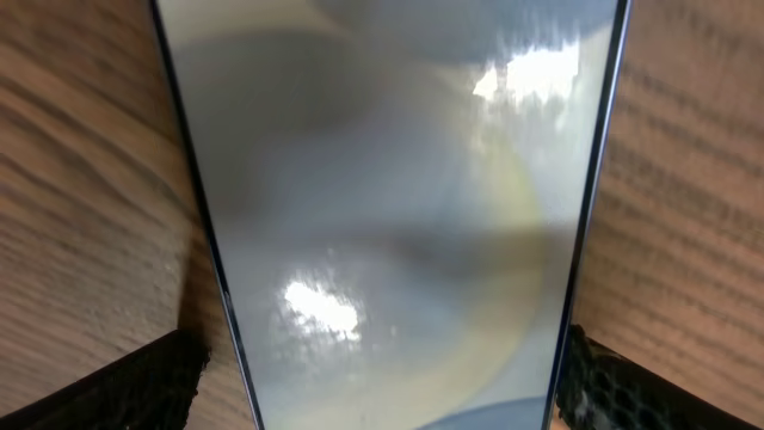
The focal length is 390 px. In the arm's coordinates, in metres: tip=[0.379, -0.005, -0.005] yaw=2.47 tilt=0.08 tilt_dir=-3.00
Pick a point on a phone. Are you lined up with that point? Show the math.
Phone: pixel (394, 120)
Going straight down, the gripper lands at: (379, 353)
Gap right in the image ≈ 0.002 m
Gap up in the image ≈ 0.057 m
Image right, in the arm's axes = (cos(yaw), sin(yaw)) = (cos(2.47), sin(2.47)) = (-0.783, 0.622)
Image up, in the arm's axes = (-sin(yaw), cos(yaw)) = (-0.622, -0.783)
Move = gap right * image right + gap up * image up = 0.002 * (-0.783, 0.622) + 0.057 * (-0.622, -0.783) = (-0.037, -0.043) m
New position = tip + move = (0.379, -0.005) + (-0.037, -0.043) = (0.342, -0.048) m
Length of the move = sqrt((-0.037)^2 + (-0.043)^2) = 0.057 m
Lined up (within 0.02 m)? 0.057 >= 0.02, so no
